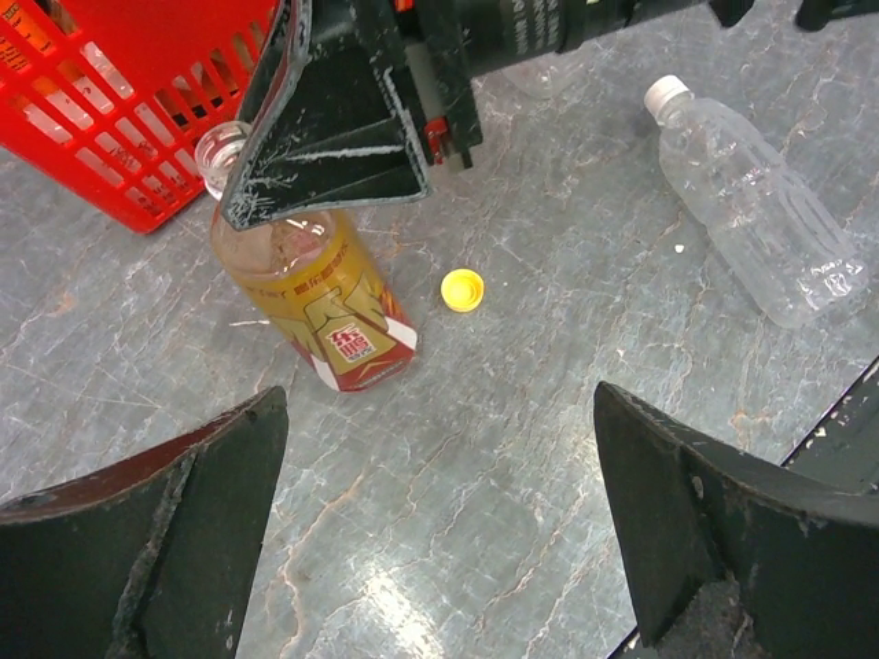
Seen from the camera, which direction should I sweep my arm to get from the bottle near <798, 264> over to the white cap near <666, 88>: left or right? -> left
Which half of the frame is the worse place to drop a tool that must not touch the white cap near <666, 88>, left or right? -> right
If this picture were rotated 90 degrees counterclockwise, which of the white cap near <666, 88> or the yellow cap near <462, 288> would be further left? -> the white cap
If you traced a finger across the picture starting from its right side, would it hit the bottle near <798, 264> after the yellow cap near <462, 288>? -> no
